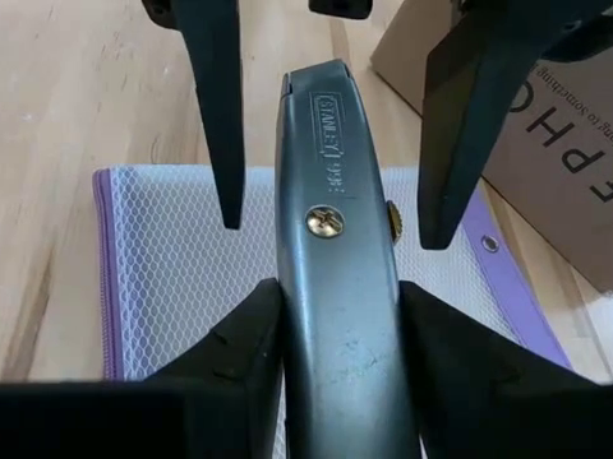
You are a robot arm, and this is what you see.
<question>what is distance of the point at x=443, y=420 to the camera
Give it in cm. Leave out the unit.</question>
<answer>7.6</answer>
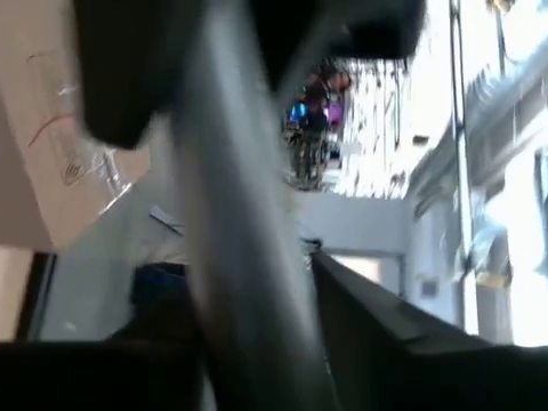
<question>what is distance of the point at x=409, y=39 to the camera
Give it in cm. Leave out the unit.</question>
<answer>16.3</answer>
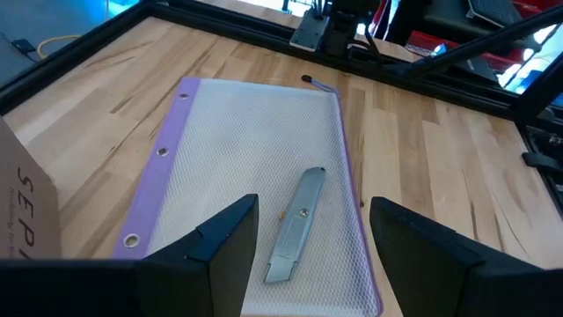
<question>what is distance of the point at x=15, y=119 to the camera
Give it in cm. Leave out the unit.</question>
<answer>33.8</answer>
